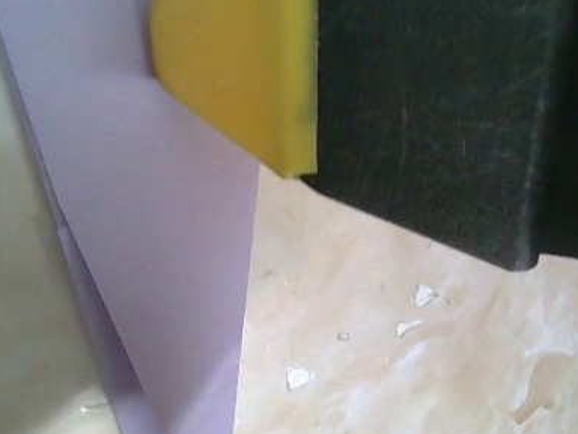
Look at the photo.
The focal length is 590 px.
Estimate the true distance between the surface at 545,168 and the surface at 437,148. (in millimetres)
About 15 mm apart.
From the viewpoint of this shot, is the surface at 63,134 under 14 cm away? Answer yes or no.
yes
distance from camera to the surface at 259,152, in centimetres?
8.8 cm.
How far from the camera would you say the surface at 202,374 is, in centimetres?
12.2 cm.
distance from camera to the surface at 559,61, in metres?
I'd estimate 0.073 m.
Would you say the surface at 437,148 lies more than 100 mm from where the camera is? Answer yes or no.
no
